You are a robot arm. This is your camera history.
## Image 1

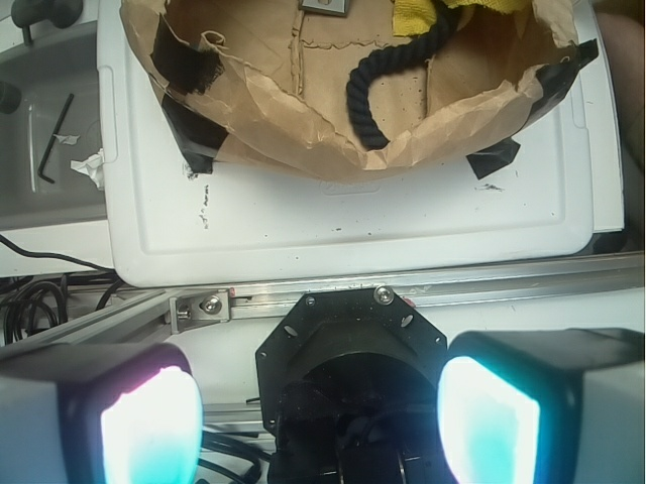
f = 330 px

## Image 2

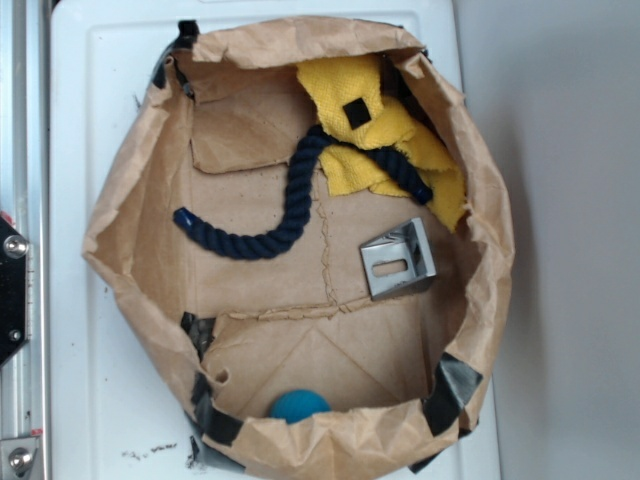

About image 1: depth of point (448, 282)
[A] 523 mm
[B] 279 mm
[B] 279 mm
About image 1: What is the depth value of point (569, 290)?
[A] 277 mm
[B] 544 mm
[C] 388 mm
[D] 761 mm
[A] 277 mm
